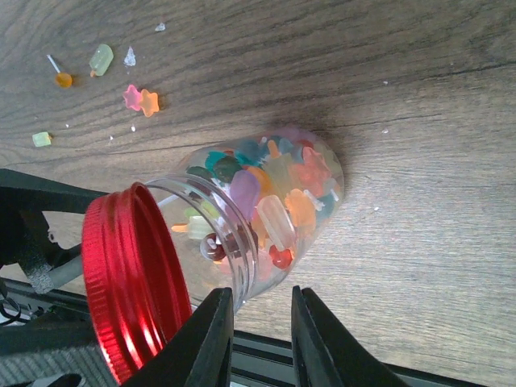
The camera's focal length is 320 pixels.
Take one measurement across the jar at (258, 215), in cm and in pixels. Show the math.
True span ≈ 7.4 cm
Opposite edges: (231, 141), (282, 279)
Span in the image = √((282 - 231)² + (279 - 141)²) = 147 px
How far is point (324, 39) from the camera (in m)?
0.188
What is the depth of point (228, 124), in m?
0.237
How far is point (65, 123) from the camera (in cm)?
33.1
